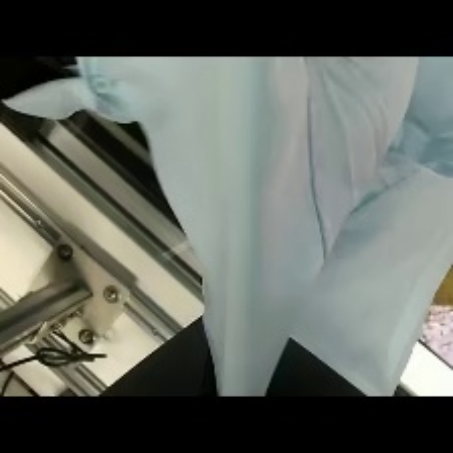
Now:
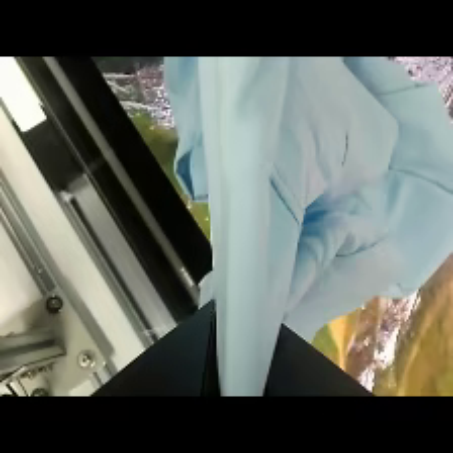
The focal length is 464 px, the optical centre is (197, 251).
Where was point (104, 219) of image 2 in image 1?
[81, 151]
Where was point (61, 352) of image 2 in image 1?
[88, 294]
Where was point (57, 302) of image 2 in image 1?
[67, 249]
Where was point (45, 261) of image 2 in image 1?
[43, 212]
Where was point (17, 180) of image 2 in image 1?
out of view
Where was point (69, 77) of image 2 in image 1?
out of view
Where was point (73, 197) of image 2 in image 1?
[44, 138]
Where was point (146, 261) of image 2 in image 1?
[137, 182]
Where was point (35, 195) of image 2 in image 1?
[9, 149]
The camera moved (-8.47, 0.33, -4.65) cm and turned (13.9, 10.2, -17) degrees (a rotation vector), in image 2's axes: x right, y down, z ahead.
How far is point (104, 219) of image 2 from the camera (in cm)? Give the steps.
Match in image 1: (81, 151)
Lens distortion: small
Without the rotation = (81, 151) rotated by (-13.9, -10.2, 17) degrees = (14, 219)
Shift in x = 14 - 104 = -90 px
Pixels from centre = 14 - 197 = -183 px
Depth = (focal length * move right - pixels from centre * move ahead) / shift = (464 * (-8.47) - (-183) * (-4.65)) / (-90) = (-3930.08 - 850.95) / (-90) = -4781.03 / (-90) = 53.1 cm
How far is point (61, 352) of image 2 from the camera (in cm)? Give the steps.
Match in image 1: (88, 294)
Lens distortion: small
Without the rotation = (88, 294) rotated by (-13.9, -10.2, 17) degrees = (-37, 366)
Shift in x = -37 - 61 = -98 px
Pixels from centre = -37 - 197 = -234 px
Depth = (focal length * move right - pixels from centre * move ahead) / shift = (464 * (-8.47) - (-234) * (-4.65)) / (-98) = (-3930.08 - 1088.1) / (-98) = -5018.18 / (-98) = 51.2 cm
